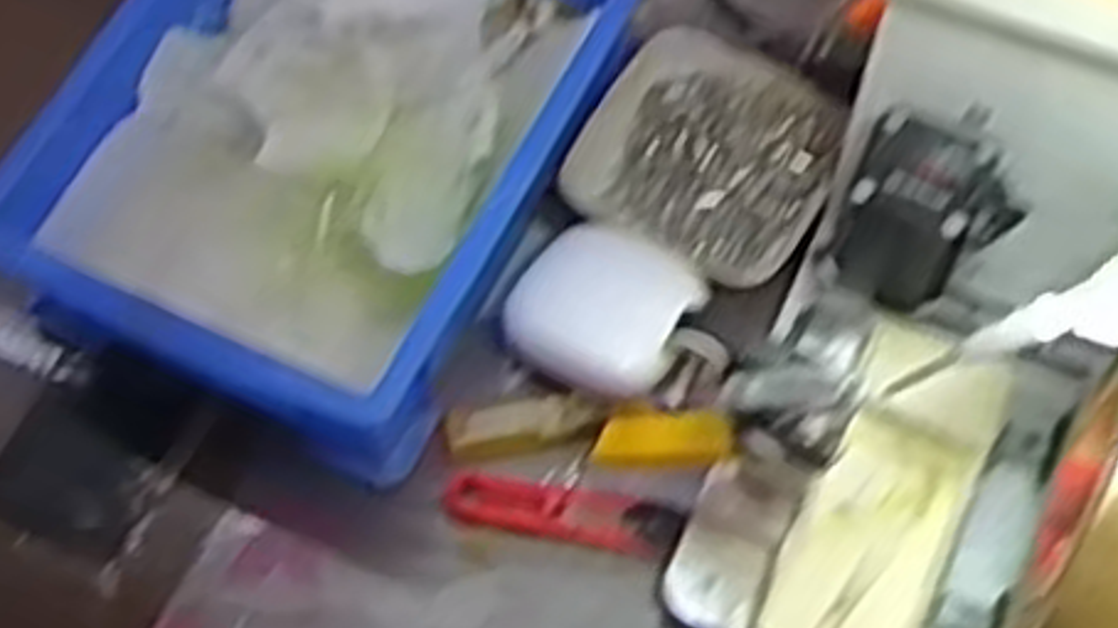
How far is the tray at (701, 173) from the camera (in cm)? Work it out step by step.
Endpoints: (599, 100), (819, 211)
Physical size ≈ 9.9 cm
Size in pixels = sqrt((819 - 599)^2 + (211 - 100)^2) = 246 px
Focal length ≈ 1560 px
Depth = focal length * physical size / size in pixels = 1560 * 9.9 / 246 = 62.8 cm
